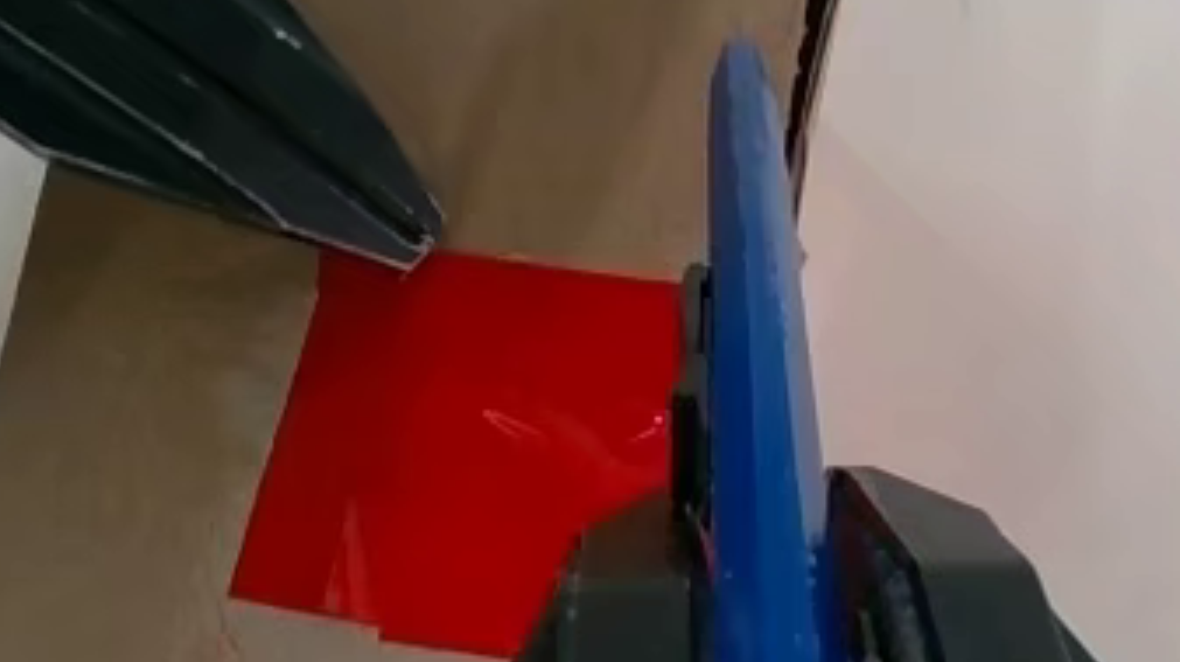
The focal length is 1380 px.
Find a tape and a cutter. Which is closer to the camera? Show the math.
Tape: pixel (463, 446), depth ≈ 15.5 cm
Cutter: pixel (761, 359), depth ≈ 9.0 cm
Compare the depths: 9.0 < 15.5
Closer to the camera: cutter
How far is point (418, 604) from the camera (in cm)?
15.2
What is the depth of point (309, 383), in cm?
15.9
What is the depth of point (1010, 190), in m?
0.22
